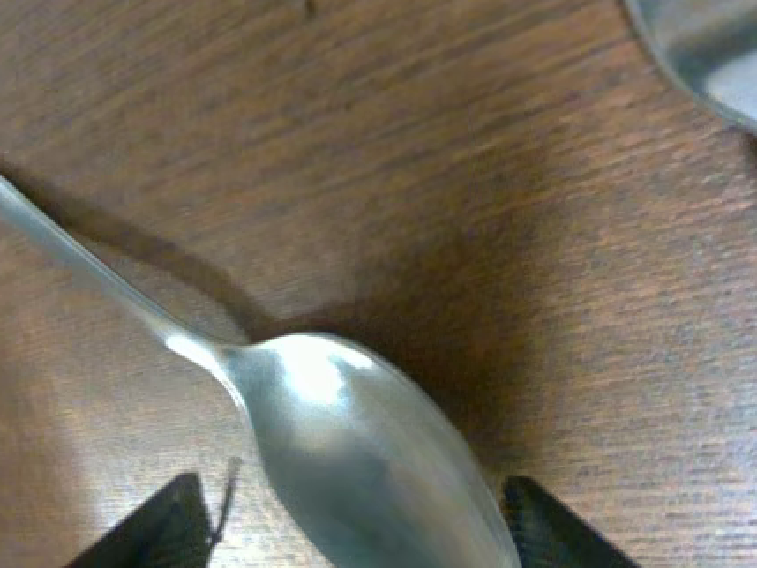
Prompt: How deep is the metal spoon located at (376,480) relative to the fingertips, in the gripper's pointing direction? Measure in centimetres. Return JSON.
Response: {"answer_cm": 0.8}

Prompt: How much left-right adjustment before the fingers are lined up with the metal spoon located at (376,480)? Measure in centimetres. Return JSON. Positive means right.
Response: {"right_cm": 0.5}

